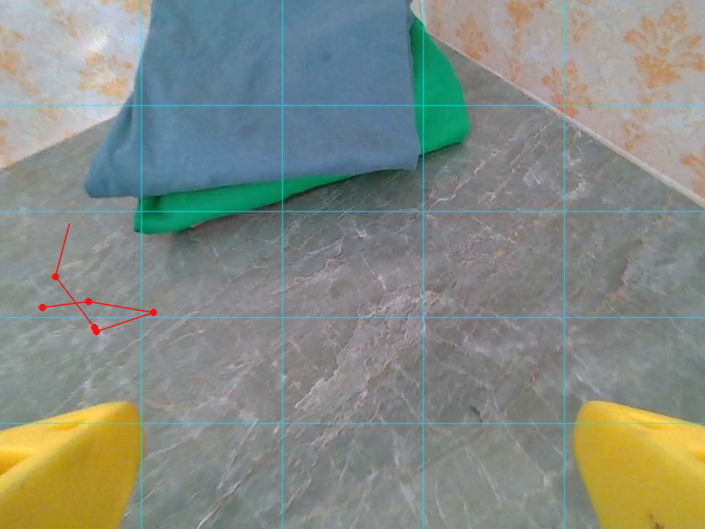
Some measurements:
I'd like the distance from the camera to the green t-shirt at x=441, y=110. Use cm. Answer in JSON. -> {"answer_cm": 29.1}
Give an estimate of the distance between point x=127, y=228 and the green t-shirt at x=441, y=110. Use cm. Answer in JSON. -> {"answer_cm": 26.0}
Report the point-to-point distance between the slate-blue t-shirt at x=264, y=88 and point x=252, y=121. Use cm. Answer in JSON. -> {"answer_cm": 2.7}
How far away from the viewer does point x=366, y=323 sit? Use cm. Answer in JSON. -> {"answer_cm": 24.1}
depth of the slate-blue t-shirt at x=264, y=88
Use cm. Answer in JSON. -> {"answer_cm": 28.9}
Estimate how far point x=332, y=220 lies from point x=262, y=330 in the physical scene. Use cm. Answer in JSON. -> {"answer_cm": 8.9}
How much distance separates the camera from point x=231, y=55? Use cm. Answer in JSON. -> {"answer_cm": 30.7}
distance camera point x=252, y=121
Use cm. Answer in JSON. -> {"answer_cm": 28.1}
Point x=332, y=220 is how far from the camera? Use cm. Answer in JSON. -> {"answer_cm": 29.6}
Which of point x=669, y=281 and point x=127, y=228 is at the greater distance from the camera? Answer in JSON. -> {"answer": "point x=127, y=228"}
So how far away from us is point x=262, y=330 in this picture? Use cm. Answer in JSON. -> {"answer_cm": 25.4}
